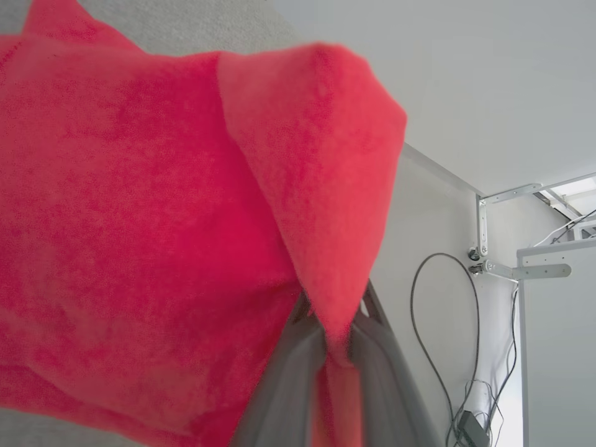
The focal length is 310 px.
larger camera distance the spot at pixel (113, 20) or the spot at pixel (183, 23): The spot at pixel (183, 23).
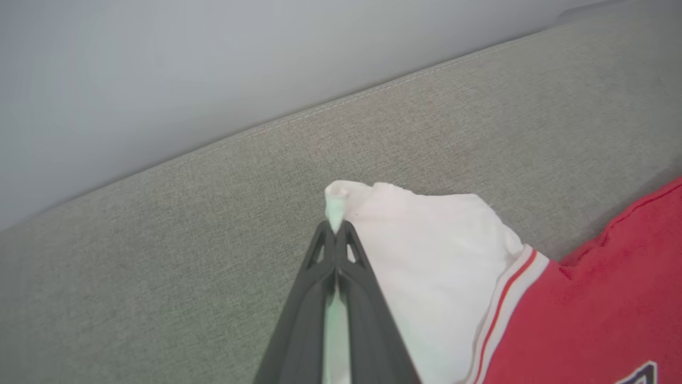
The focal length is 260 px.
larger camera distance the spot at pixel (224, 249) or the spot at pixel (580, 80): The spot at pixel (580, 80).
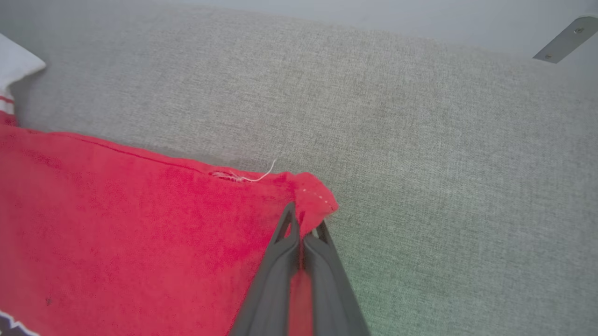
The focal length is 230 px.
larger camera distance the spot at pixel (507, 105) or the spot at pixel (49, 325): The spot at pixel (507, 105).
